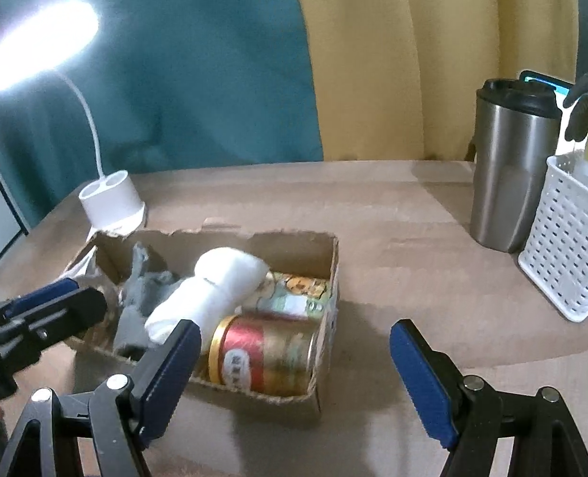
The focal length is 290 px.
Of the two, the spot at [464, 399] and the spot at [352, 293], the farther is the spot at [352, 293].
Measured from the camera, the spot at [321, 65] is 14.0 inches away.
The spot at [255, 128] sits 17.8 inches from the camera.
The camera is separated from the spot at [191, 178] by 19.8 inches.
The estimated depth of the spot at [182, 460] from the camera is 6.0 inches.
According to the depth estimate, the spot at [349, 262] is 11.2 inches from the camera.
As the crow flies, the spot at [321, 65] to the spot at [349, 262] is 10.8 inches.
